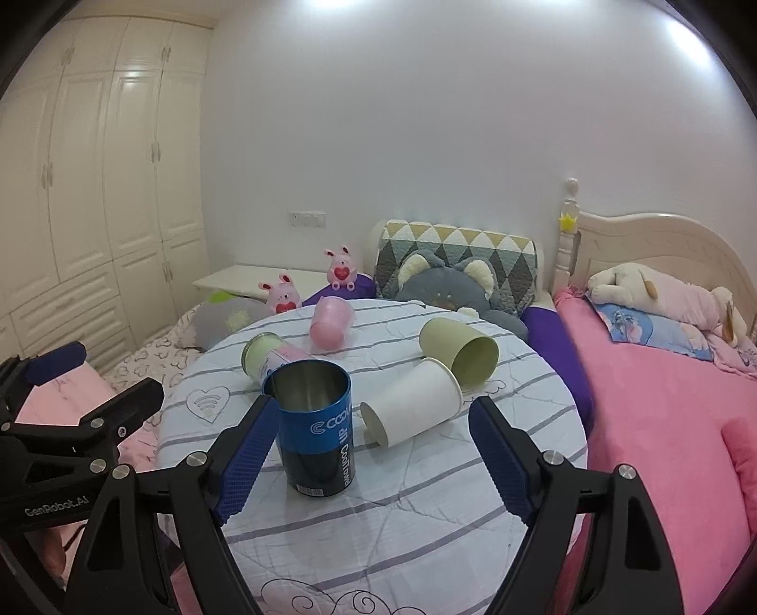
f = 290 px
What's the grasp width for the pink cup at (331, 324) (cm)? 5.9 centimeters
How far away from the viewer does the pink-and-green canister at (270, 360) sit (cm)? 30.7 centimeters
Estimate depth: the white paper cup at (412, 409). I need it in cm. 26.2 centimeters
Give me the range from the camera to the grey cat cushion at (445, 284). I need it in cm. 98.6 centimeters
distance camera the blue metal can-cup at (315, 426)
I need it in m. 0.181 meters
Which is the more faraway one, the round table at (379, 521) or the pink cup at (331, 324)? the pink cup
